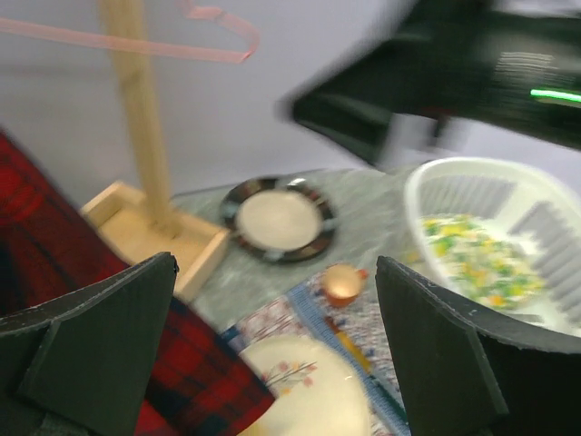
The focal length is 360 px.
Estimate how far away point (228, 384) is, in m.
0.296
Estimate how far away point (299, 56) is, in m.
0.613
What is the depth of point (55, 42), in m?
0.456
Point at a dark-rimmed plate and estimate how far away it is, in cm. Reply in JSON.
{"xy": [231, 204], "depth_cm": 68.8}
